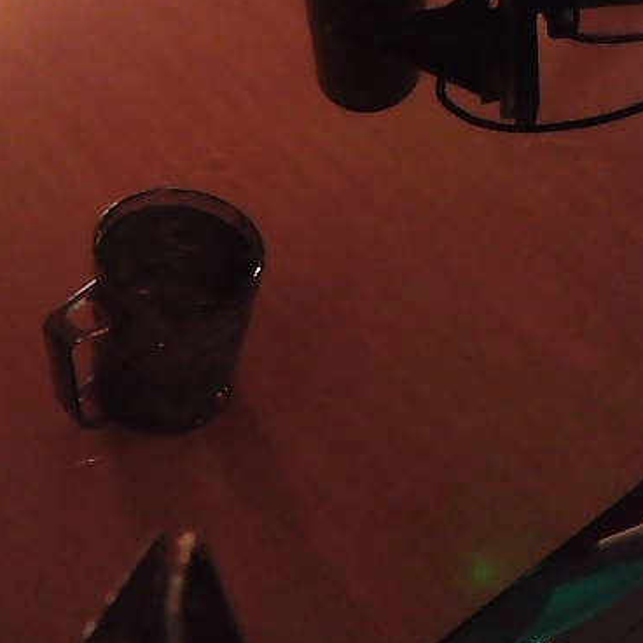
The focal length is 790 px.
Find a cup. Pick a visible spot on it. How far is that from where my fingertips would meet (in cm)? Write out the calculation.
Where the fingertips would meet: at (171, 564), depth ~ 9.5 cm
Cup: at (177, 252), depth ~ 38.6 cm
Forward = object depth - fingertip depth = 38.6 - 9.5 = 29.1 cm
Right of the fingertips ~ -2.6 cm
Down from the fingertips ~ -3.5 cm
Straight-line distance = sqrt(forward**2 + right**2 + down**2) = sqrt(29.1**2 + (-2.6)**2 + (-3.5)**2) = 29.4 cm
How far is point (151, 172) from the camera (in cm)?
55.3
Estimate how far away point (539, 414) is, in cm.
44.7
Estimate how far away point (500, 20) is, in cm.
37.1
